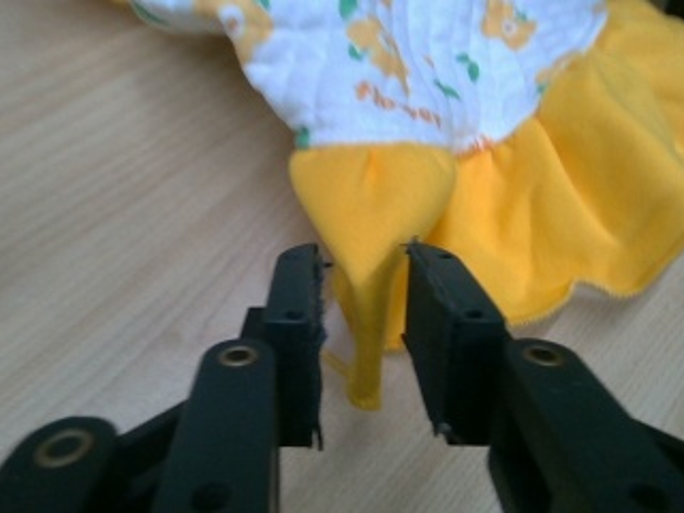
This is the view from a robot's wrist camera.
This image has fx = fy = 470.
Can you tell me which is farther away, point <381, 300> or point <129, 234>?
point <129, 234>

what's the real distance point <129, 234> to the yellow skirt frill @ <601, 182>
16.0 cm

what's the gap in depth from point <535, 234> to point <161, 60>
3.9 cm

